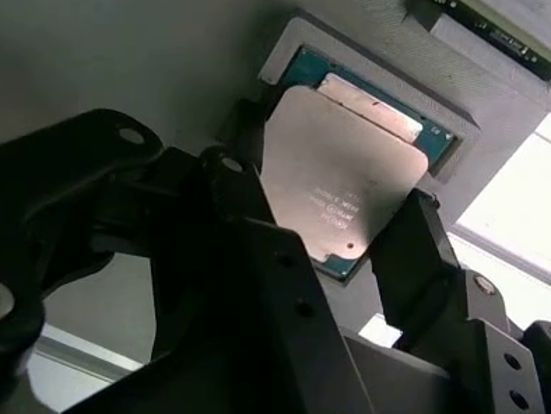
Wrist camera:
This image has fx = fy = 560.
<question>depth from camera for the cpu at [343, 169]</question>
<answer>146 millimeters</answer>
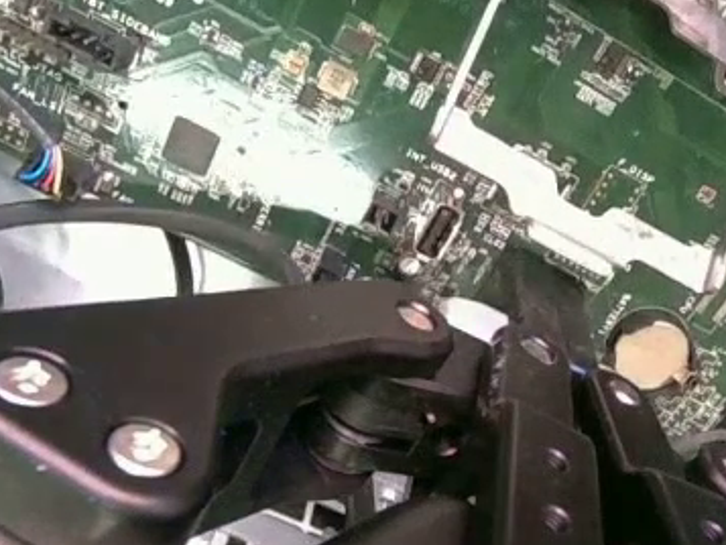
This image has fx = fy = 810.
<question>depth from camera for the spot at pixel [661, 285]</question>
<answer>198 millimeters</answer>
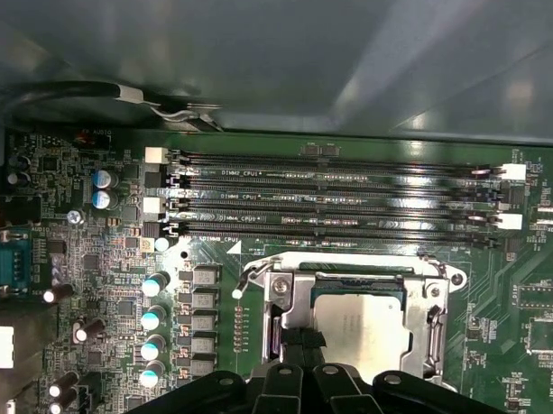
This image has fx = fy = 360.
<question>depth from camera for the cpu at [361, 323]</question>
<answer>159 millimeters</answer>
